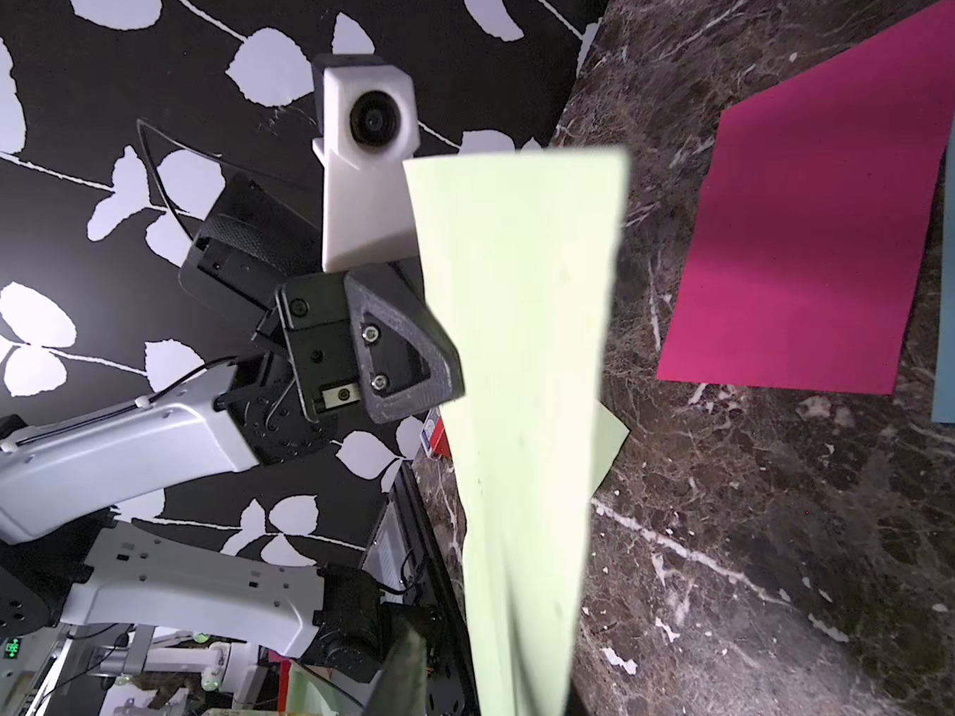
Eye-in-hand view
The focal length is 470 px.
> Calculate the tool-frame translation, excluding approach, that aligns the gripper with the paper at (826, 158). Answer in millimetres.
You'd move 219 mm to the right and 71 mm up.
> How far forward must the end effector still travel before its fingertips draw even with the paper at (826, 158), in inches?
Around 10.1 in forward.
